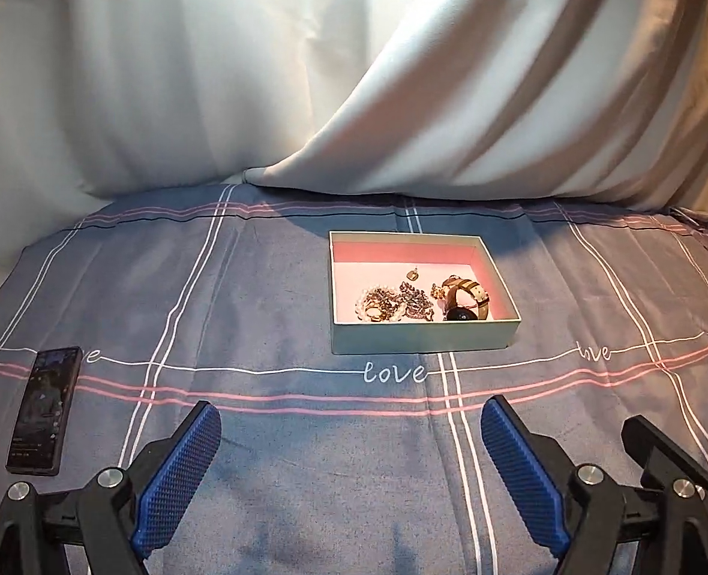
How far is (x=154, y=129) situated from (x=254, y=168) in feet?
0.625

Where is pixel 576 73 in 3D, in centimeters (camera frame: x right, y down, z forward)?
(30.6, -29.9, 37.6)

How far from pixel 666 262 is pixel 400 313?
0.562m

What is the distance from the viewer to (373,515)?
245mm

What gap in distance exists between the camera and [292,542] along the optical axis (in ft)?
0.734

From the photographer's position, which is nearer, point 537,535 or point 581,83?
point 537,535

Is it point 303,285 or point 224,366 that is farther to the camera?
point 303,285

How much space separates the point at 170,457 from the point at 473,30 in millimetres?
405

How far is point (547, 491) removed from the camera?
0.069m

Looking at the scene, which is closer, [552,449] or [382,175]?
[552,449]

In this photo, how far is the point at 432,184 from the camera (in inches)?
20.00

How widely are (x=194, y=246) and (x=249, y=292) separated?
14.1cm

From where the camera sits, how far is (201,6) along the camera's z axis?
314mm

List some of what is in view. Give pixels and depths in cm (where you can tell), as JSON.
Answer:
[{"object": "small pendant", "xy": [413, 274], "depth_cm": 47.0}, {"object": "black phone", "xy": [43, 409], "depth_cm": 27.0}, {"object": "dark-strapped watch", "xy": [463, 300]}, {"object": "white draped curtain", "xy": [292, 47], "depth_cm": 42.3}, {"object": "cloth", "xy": [292, 496], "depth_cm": 25.3}, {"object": "shallow pale-green box", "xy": [421, 337], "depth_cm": 36.6}]

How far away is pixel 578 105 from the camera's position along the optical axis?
40.3 centimetres

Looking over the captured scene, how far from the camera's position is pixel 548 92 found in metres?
0.403

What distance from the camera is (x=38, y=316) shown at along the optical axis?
1.278 ft

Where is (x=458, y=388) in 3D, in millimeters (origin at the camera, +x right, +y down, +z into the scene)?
(106, 102, 352)
